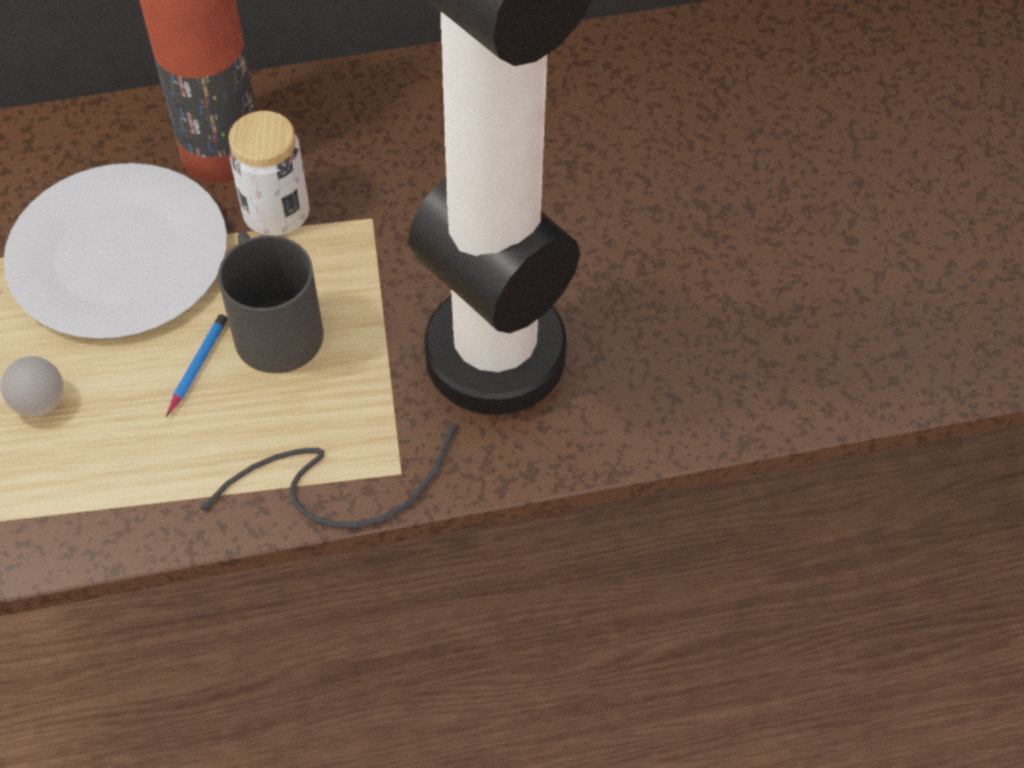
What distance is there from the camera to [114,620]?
2.437 meters

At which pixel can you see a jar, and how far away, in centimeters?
(268,173), 155.2 centimeters

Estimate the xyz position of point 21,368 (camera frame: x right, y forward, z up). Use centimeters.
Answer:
(-45.4, 148.1, 1.4)

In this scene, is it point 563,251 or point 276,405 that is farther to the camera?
point 276,405

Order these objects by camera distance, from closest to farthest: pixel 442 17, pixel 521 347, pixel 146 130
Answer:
pixel 442 17
pixel 521 347
pixel 146 130

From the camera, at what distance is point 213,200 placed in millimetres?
1645

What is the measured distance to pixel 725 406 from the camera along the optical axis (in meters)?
1.525

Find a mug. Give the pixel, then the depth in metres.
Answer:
(267, 285), 1.566 metres

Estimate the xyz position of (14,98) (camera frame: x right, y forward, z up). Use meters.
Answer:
(-0.588, 1.893, 0.338)

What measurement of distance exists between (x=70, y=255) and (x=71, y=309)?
73 mm

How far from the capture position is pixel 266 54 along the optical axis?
1.919 m

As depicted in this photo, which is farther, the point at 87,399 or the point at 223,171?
the point at 223,171

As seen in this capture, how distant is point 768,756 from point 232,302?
1.225 metres

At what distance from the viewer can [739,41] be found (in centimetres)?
179.0

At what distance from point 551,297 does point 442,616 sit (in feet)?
3.651

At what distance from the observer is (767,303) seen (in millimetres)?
1591

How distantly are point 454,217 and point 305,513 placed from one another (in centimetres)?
31.3

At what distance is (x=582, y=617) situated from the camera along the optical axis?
243.9 cm

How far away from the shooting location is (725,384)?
5.049 ft
